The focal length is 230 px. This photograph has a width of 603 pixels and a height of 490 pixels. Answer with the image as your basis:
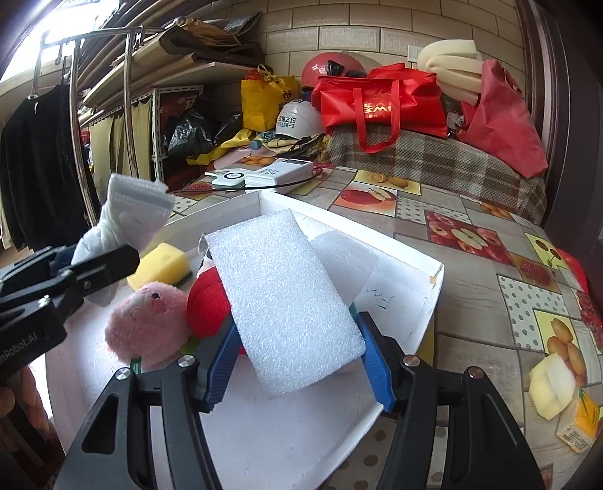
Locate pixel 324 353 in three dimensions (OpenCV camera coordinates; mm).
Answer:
(11, 41, 91)

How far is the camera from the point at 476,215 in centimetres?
36.9

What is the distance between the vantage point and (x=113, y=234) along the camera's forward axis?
0.339 ft

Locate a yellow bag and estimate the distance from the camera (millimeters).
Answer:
(264,94), 704 millimeters

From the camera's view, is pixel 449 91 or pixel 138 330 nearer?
pixel 138 330

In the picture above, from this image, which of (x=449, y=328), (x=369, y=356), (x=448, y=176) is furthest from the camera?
(x=448, y=176)

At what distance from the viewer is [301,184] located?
433 millimetres

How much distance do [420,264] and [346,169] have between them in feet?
1.337

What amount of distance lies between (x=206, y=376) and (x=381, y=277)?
185 millimetres

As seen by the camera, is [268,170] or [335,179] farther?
[335,179]

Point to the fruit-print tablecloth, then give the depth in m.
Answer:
(464, 339), 0.158 m

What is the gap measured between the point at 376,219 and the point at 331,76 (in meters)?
0.531

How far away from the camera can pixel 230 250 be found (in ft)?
0.372

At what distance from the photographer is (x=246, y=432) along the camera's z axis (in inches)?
4.10

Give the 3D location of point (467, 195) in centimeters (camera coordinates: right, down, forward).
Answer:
(48.4, -17.3, 52.4)

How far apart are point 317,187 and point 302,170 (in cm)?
4.4

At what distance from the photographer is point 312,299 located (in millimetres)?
103

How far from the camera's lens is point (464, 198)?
433 mm

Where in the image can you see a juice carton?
(577, 426)

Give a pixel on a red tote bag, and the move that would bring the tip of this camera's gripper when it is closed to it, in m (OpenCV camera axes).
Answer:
(381, 100), offset (0.224, -0.460, 0.376)

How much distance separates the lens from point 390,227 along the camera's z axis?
31.3 centimetres

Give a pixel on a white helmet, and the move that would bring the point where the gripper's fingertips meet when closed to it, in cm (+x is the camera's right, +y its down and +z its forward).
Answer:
[296, 121], offset (-1.0, -51.2, 59.9)
